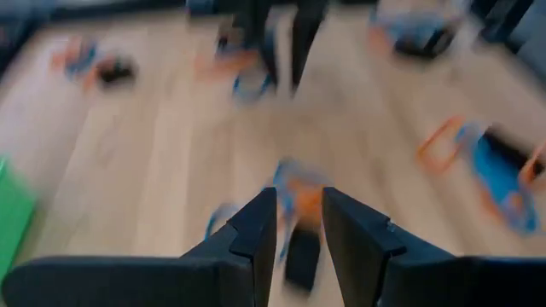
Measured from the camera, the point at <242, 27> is 27.9 cm away.
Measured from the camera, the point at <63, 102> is 38.1 cm away.
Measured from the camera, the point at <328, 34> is 43.9 cm away.
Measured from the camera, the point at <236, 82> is 38.1 cm away.
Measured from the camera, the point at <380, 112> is 33.0 cm away.
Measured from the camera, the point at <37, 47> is 47.5 cm away.
